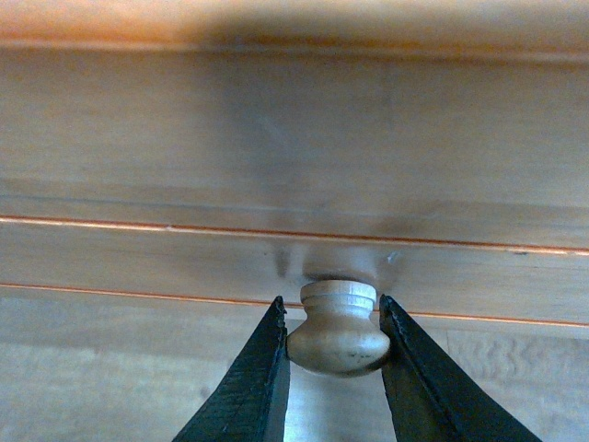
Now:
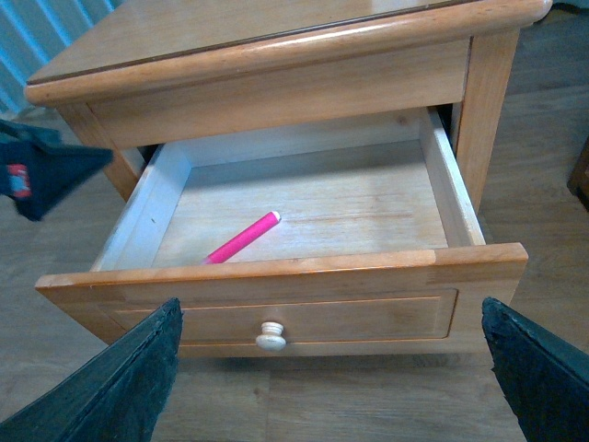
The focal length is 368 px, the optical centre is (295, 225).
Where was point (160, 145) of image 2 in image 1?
out of view
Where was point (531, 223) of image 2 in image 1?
out of view
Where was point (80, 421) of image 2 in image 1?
on the gripper
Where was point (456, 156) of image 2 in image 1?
out of view
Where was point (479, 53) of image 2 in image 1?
out of view
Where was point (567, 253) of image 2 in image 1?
out of view
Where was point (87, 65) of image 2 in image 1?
out of view
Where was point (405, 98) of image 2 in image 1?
out of view
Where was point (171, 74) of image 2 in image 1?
out of view
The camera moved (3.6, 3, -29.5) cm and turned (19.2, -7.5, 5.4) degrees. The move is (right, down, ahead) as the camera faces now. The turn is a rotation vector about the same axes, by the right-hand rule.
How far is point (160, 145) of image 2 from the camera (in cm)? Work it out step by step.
In image 1: out of view, so can't triangulate
Estimated depth ≈ 48.0 cm
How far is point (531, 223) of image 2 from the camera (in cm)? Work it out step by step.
In image 1: out of view, so can't triangulate
Estimated depth ≈ 72.4 cm
